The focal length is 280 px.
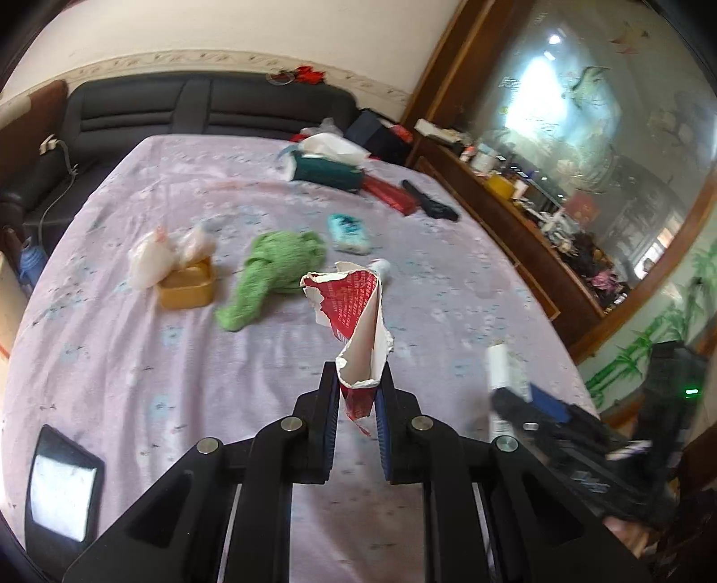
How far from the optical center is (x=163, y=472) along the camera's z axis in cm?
13.9

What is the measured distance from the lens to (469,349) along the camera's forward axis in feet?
1.181

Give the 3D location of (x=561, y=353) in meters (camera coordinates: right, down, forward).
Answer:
(0.426, 0.114, 0.451)

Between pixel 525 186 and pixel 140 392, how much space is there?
44.55 inches

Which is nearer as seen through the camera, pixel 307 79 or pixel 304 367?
pixel 304 367

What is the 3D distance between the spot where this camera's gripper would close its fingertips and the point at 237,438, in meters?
0.136

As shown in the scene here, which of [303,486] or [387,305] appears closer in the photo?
[303,486]

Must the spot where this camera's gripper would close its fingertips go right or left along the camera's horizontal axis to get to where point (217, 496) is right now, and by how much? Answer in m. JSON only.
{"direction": "left", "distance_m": 0.034}

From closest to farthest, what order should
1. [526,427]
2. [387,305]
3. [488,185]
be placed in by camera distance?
1. [526,427]
2. [387,305]
3. [488,185]

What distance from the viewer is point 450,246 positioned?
0.553 metres

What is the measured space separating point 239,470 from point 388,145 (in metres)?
1.446

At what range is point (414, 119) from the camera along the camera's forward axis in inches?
50.65

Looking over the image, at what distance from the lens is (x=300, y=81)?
1.135 meters

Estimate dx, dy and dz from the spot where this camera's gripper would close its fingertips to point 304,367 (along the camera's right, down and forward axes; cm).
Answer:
(-5.0, 3.1, 12.7)

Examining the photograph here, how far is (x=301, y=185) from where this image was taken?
45.1cm

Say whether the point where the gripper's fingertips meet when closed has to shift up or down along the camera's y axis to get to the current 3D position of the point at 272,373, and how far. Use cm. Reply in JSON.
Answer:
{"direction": "down", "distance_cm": 3.4}

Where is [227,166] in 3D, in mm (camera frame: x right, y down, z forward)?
(-257, -262, 458)

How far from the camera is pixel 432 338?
348 mm

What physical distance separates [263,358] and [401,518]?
0.196 meters

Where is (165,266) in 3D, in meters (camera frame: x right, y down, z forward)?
(-0.180, -0.030, 0.211)

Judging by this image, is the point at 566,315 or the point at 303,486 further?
the point at 566,315

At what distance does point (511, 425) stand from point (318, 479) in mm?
143

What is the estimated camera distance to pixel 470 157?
3.126ft

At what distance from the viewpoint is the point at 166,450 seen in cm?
15.2

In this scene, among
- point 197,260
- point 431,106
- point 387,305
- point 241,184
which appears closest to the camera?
point 197,260

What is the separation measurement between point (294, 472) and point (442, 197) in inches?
32.02

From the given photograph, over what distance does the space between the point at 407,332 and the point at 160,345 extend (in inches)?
11.04
